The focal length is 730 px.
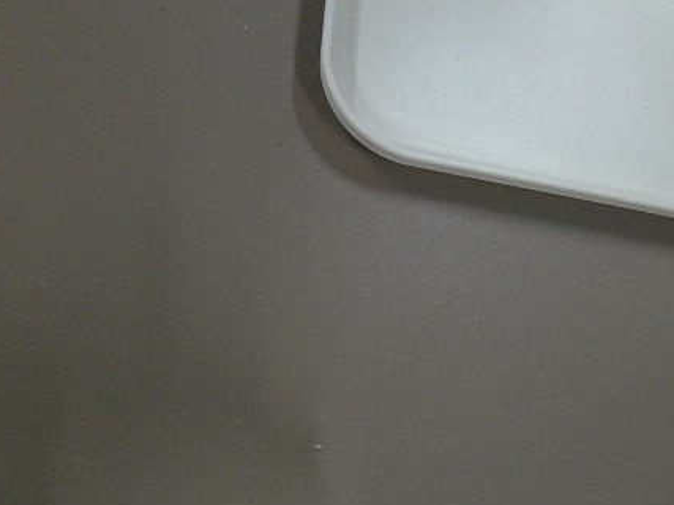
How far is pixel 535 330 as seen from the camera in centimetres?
25.6

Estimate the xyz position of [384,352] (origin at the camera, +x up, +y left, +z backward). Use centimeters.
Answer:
(-3.3, -1.5, -23.7)

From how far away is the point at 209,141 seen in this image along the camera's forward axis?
0.241 m

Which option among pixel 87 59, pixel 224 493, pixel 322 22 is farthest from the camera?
pixel 322 22

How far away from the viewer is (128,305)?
218 mm

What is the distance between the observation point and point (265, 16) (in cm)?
26.0

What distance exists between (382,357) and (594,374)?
0.263ft

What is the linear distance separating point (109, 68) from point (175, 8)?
0.105 ft

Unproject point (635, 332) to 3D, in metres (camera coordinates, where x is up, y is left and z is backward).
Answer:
(-0.030, -0.111, -0.267)

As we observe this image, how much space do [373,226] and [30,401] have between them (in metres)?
0.117

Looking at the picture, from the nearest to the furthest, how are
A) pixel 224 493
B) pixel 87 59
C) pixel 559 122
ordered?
1. pixel 224 493
2. pixel 87 59
3. pixel 559 122

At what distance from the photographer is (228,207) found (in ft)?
0.774

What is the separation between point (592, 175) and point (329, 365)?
12.9 cm

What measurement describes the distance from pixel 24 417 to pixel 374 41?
0.170 meters

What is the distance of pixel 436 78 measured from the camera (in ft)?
0.891

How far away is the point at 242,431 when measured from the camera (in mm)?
217

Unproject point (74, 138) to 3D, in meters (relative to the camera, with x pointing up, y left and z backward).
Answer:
(0.035, 0.079, -0.229)

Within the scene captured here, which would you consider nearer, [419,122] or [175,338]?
[175,338]

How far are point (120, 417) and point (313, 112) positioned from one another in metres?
0.118

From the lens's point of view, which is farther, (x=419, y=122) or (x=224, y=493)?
(x=419, y=122)

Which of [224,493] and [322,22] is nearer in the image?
[224,493]

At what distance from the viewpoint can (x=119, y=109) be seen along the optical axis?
0.235 metres

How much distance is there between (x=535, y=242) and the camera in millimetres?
266
